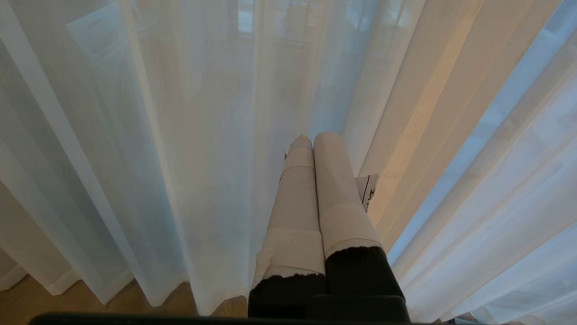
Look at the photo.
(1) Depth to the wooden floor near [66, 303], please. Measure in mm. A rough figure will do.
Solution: Roughly 989 mm from the viewpoint.
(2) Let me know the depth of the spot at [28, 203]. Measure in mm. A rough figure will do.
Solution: 702 mm from the camera.
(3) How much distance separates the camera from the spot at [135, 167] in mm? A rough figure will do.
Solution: Approximately 716 mm.
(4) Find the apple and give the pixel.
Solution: The camera can't see the apple from here.
